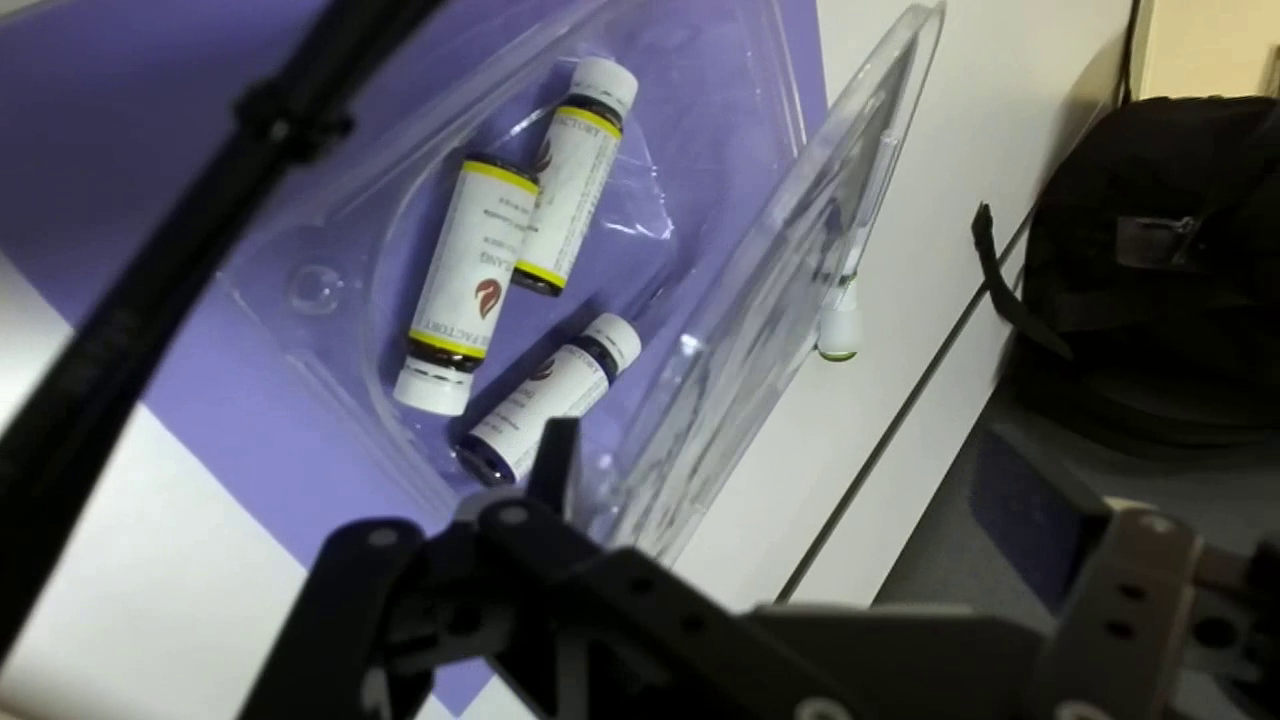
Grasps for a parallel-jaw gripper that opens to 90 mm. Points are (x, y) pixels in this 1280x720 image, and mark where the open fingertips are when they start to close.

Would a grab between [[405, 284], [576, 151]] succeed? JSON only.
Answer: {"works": false, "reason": "too_narrow"}

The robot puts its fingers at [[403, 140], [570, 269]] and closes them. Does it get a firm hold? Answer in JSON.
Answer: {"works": true}

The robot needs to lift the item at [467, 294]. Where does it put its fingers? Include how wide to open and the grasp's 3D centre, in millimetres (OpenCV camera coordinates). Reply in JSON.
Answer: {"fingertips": [[501, 86], [546, 328]], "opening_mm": 86, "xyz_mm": [-41, -51, 254]}

